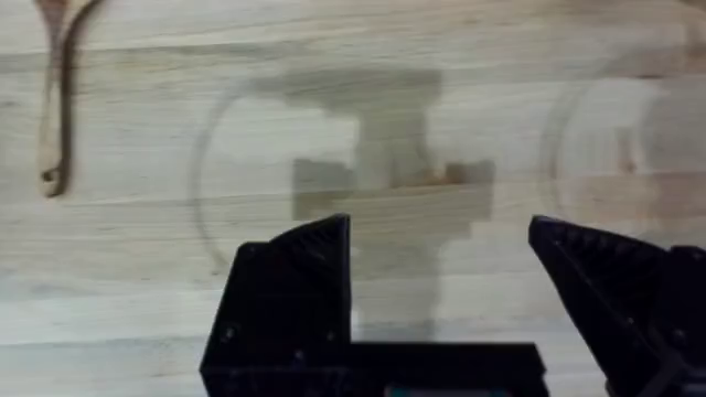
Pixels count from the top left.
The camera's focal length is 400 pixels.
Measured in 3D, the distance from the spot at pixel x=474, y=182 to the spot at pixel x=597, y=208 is 125 millimetres.
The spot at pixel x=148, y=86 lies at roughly 365 millimetres from the camera.
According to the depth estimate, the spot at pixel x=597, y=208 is 394 millimetres from the camera.
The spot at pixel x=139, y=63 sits 362 millimetres from the camera.
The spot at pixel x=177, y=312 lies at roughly 398 millimetres from the camera.
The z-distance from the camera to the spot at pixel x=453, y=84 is 373 millimetres.
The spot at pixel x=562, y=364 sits 416 millimetres from the camera.
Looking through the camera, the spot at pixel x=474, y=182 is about 387 millimetres away.
